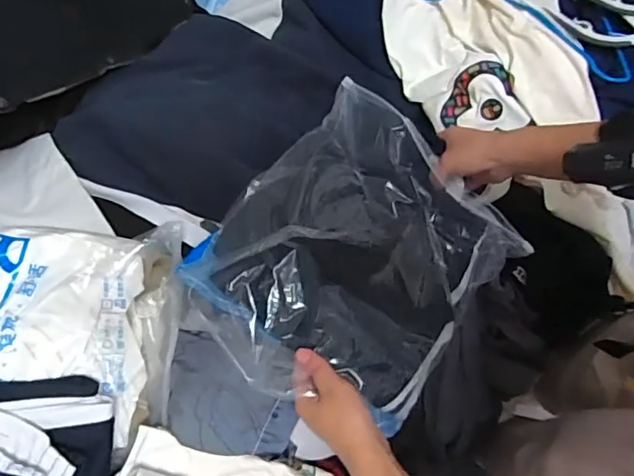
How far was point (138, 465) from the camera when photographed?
1.797 ft

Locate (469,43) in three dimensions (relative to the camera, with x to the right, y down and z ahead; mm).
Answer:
(210, -266, 725)

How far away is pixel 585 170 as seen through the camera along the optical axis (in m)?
0.435

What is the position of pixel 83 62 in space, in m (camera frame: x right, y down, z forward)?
(-0.288, -0.216, 0.652)

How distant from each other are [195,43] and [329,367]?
46.6 centimetres

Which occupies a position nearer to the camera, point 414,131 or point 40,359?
point 40,359

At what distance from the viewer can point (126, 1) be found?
2.239ft

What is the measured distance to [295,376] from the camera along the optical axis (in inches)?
20.42

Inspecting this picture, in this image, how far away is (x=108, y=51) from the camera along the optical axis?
66.6 cm

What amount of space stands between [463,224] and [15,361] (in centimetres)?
50.2

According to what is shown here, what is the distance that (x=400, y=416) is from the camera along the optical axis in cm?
55.2

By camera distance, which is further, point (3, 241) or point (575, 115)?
point (575, 115)

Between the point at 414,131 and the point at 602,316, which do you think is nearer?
the point at 414,131

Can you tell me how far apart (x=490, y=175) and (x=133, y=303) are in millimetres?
414

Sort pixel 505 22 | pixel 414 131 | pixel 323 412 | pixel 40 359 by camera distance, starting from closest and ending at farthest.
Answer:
pixel 323 412, pixel 40 359, pixel 414 131, pixel 505 22

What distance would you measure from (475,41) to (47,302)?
2.049ft

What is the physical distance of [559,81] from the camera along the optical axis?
0.669 metres

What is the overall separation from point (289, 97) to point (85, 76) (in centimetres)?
25.2

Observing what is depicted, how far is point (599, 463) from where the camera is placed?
0.483m

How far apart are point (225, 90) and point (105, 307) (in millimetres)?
314

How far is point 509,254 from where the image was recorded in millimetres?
625

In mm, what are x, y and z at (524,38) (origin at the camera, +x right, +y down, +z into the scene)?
(270, -260, 688)

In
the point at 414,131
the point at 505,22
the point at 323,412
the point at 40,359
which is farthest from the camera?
the point at 505,22
